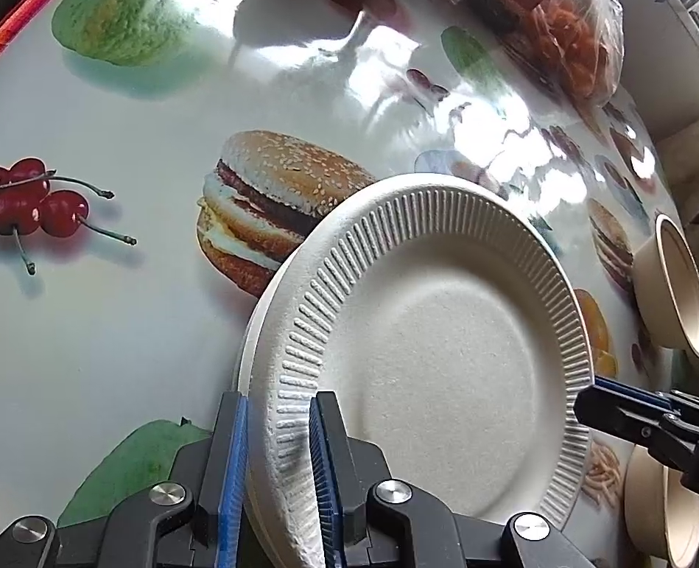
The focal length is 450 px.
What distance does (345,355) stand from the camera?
145mm

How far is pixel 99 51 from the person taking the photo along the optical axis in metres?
0.16

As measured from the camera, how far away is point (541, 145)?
1.122ft

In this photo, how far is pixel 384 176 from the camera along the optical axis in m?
0.22

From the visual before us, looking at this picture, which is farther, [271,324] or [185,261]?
[185,261]

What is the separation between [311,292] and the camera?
0.445 ft

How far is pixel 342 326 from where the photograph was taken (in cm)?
14.6

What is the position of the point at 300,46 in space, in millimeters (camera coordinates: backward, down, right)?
(-226, -132, -23)

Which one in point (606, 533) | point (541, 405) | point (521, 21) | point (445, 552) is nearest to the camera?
point (445, 552)

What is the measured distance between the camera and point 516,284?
0.20 meters

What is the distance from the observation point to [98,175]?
144 mm

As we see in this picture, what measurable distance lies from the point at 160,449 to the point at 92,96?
140 mm

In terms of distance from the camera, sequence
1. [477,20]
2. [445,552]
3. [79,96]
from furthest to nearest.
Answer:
[477,20] > [79,96] > [445,552]

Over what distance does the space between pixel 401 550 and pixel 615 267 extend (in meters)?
0.36

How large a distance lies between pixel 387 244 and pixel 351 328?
32mm

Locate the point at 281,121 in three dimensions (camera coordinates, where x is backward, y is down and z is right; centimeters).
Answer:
(-20.0, -7.6, -3.0)

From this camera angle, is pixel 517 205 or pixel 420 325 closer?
pixel 420 325

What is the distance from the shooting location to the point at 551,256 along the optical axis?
0.20 m

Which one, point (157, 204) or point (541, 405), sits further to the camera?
point (541, 405)

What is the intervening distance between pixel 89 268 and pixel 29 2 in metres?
0.15

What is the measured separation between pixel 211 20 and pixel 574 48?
0.42 metres

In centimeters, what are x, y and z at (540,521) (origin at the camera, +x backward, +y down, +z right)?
(-7.1, 4.3, 3.7)
